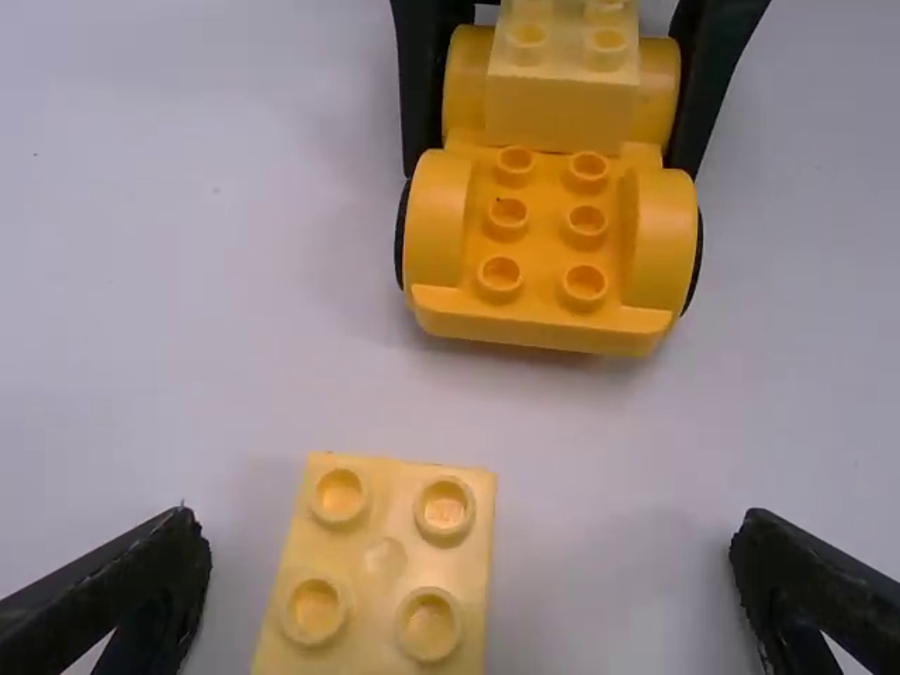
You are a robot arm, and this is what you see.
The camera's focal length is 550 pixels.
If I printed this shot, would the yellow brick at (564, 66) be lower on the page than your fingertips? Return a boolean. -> False.
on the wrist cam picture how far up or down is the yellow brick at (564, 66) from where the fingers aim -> Looks like 7.4 cm up.
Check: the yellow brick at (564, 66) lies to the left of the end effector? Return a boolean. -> false
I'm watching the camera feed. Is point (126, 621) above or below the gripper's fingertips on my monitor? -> Point (126, 621) appears below the gripper's fingertips in the photo.
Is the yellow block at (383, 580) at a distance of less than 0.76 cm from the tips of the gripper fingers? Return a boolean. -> false
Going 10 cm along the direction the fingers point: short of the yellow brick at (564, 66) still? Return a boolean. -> false
